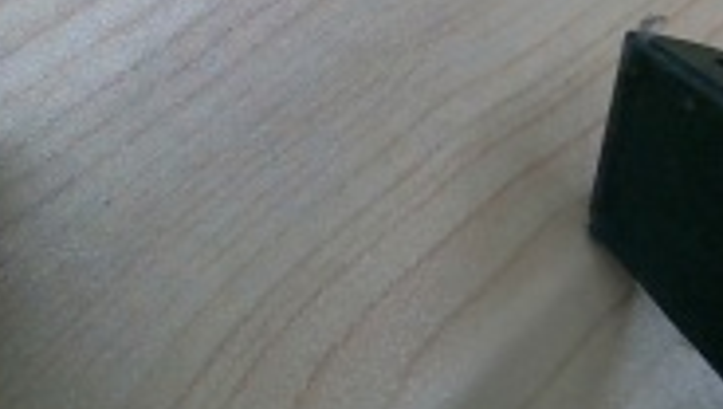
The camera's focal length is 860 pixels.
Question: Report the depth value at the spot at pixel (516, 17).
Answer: 13.1 cm

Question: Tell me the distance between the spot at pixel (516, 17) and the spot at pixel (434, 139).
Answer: 2.4 cm

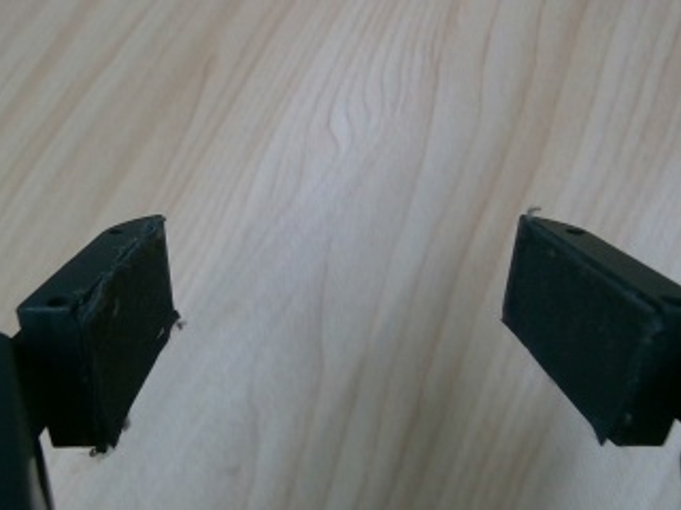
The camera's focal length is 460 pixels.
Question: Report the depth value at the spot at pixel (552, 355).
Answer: 9.3 cm

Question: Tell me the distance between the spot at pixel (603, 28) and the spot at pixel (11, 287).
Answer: 26.2 cm

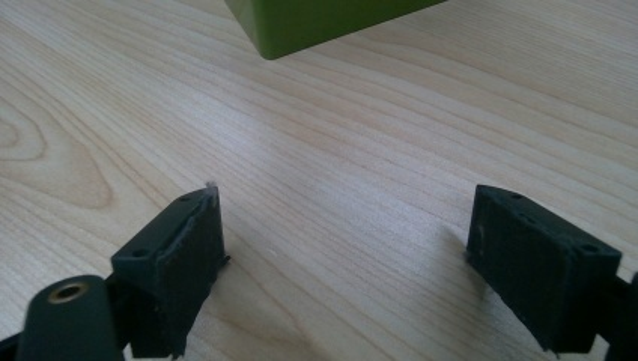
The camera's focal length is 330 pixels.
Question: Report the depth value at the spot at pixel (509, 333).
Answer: 11.9 cm

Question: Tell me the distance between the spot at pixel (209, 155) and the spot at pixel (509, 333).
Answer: 14.5 cm

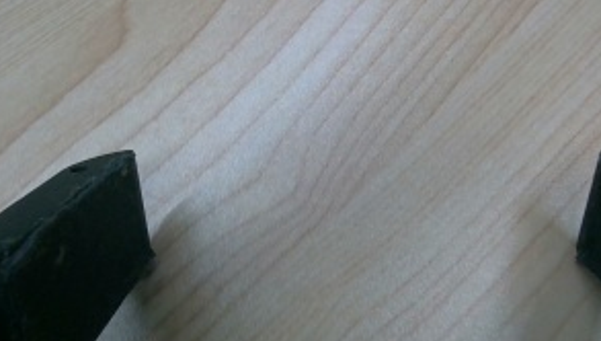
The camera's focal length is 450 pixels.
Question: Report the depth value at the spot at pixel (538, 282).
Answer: 10.2 cm

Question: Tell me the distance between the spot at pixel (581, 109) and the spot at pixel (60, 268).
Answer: 12.9 cm

